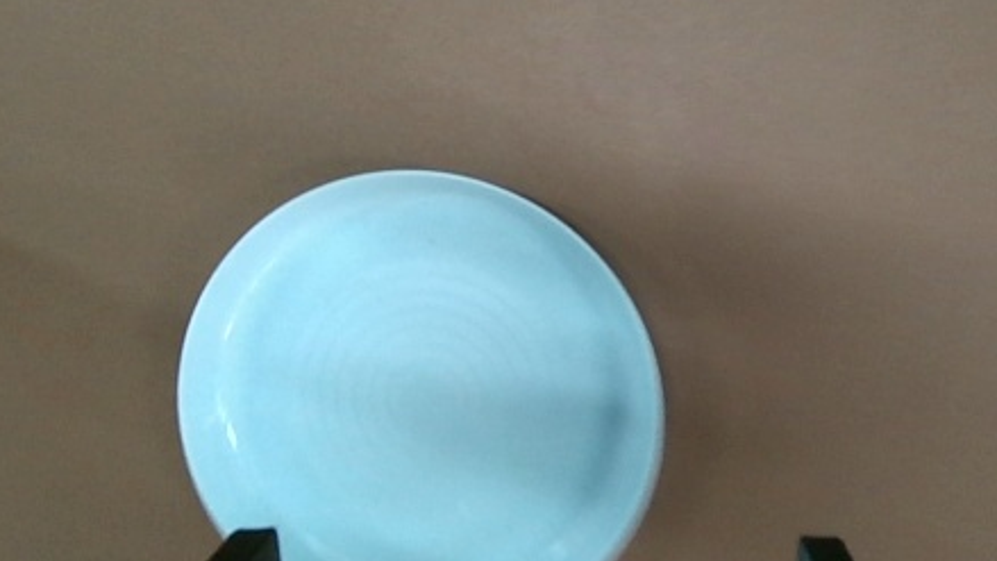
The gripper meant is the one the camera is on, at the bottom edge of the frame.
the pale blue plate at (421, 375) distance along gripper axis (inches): 7.0
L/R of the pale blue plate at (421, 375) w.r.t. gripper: left
